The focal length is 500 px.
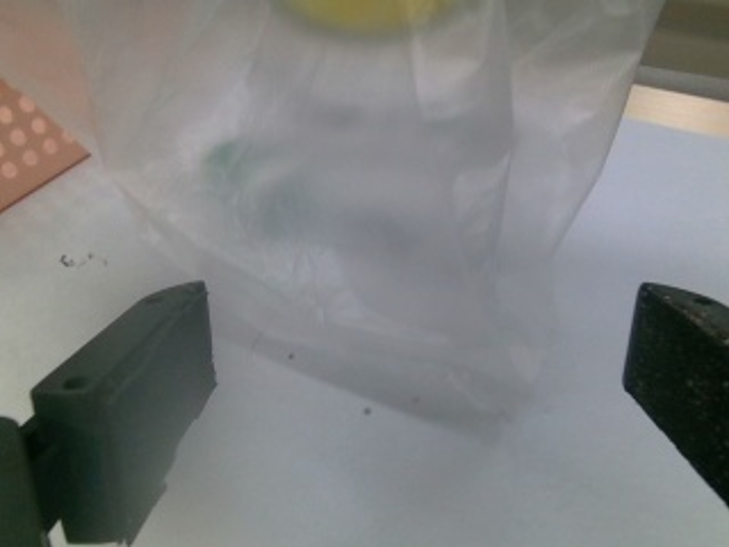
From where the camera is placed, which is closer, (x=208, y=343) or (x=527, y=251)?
(x=208, y=343)

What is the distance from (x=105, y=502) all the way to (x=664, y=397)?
86 mm

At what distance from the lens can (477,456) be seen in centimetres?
19.8

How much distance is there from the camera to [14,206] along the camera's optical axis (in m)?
0.32

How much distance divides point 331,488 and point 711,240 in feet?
0.81

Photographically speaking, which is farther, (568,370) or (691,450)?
(568,370)

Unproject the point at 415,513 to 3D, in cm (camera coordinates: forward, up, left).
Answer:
(18.6, -9.1, -1.9)

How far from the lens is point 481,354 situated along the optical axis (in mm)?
229

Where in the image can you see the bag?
[347, 194]

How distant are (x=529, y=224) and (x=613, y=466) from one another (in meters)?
0.13

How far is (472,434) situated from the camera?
0.20 m

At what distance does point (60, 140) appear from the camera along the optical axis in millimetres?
334

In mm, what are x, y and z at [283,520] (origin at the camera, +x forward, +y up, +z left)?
(187, -93, 30)

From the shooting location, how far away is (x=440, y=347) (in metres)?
0.23

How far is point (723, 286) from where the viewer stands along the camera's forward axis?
0.25 m

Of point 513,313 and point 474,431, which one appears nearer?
point 474,431

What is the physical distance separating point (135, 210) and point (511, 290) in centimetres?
23.1

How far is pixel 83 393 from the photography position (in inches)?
2.43
